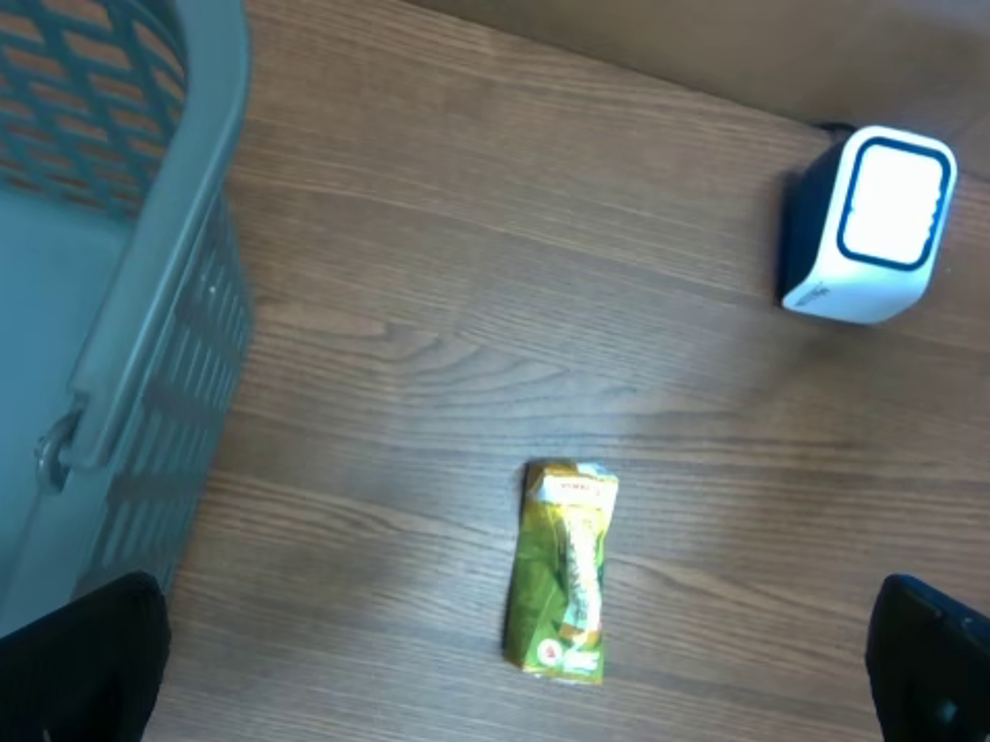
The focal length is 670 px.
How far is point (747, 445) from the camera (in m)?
0.499
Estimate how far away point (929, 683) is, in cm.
7.5
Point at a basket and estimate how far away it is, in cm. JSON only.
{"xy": [46, 308], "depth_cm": 42.7}
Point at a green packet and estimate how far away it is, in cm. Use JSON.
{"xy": [552, 633], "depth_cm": 41.4}
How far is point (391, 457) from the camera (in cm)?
45.6
